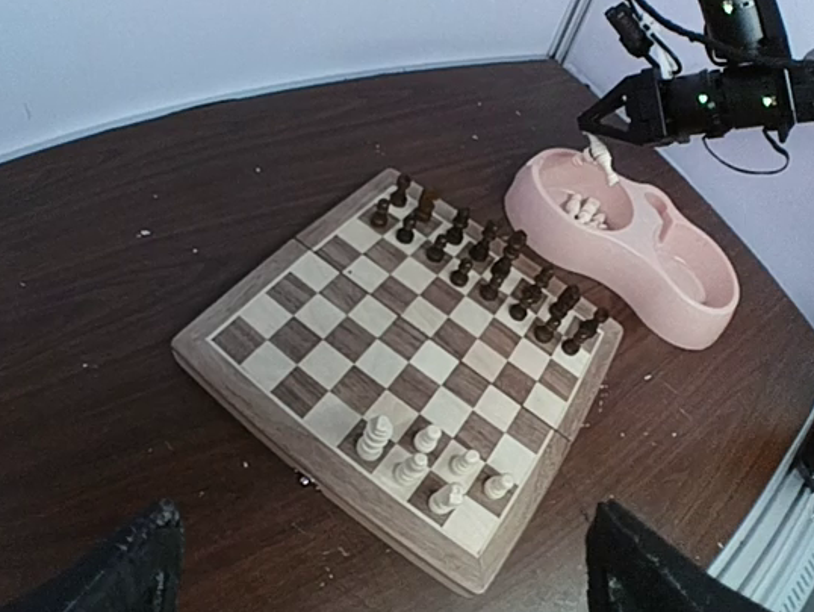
the board located at (348, 330) lateral side relative to the gripper: Left.
gripper advance needed to reach the board located at (348, 330): 10.9 in.
